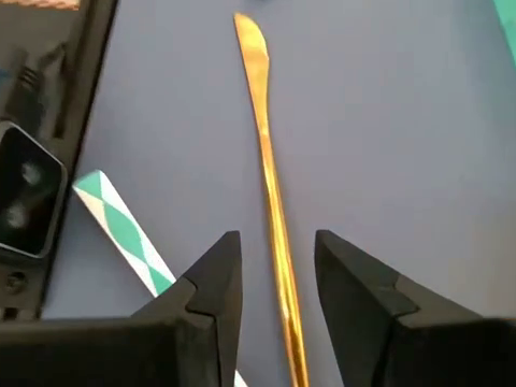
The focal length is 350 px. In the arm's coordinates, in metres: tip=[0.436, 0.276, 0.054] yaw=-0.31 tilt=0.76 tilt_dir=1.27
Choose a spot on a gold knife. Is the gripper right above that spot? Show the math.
Gold knife: at (268, 184)
Where the gripper would land: (265, 279)
Offset right in the image ≈ 0.003 m
Offset up in the image ≈ 0.044 m
Image right, in the arm's axes = (cos(yaw), sin(yaw)) = (cos(-0.31), sin(-0.31)) = (0.952, -0.305)
Image up, in the arm's axes = (-sin(yaw), cos(yaw)) = (0.305, 0.952)
Move = offset right × image right + offset up × image up = 0.003 × (0.952, -0.305) + 0.044 × (0.305, 0.952) = (0.016, 0.041) m
Target = tip + move = (0.436, 0.276) + (0.016, 0.041) = (0.452, 0.317) m
Distance to move = √(0.016² + 0.041²) = 0.044 m
Lined up (within 0.02 m)? 0.044 ≥ 0.02, so no
